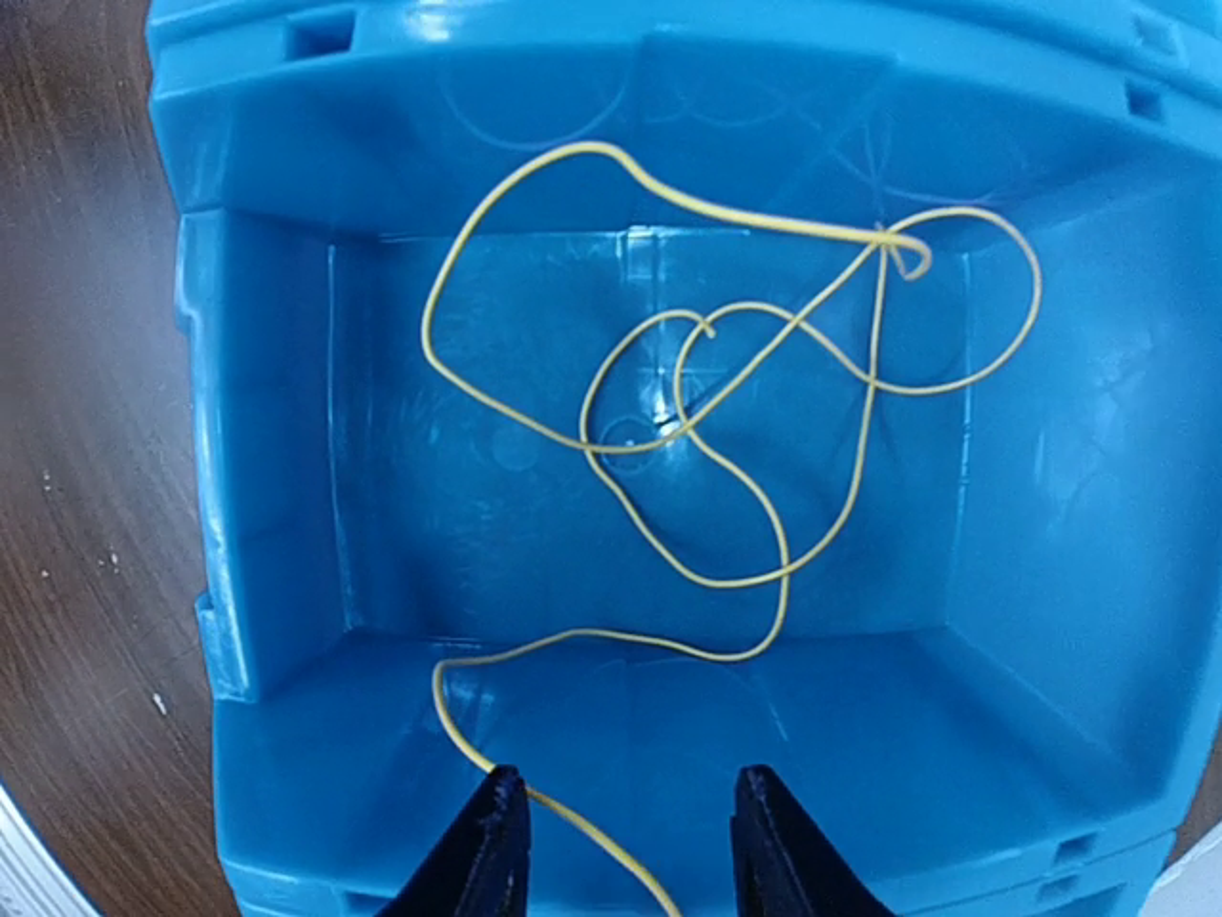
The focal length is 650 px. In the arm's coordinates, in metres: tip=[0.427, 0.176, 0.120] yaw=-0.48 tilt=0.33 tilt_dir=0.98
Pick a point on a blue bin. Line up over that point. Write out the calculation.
Blue bin: pixel (986, 696)
Where the gripper would land: (617, 603)
Offset right in the image ≈ 0.099 m
Offset up in the image ≈ -0.019 m
Image right, in the arm's axes = (cos(yaw), sin(yaw)) = (cos(-0.48), sin(-0.48)) = (0.887, -0.462)
Image up, in the arm's axes = (-sin(yaw), cos(yaw)) = (0.462, 0.887)
Move = offset right × image right + offset up × image up = 0.099 × (0.887, -0.462) + (-0.019) × (0.462, 0.887) = (0.079, -0.063) m
Goal = tip + move = (0.427, 0.176) + (0.079, -0.063) = (0.506, 0.113) m
Distance to move = √(0.079² + (-0.063)²) = 0.101 m
Lined up before the move (within 0.02 m)? 0.101 ≥ 0.02, so no
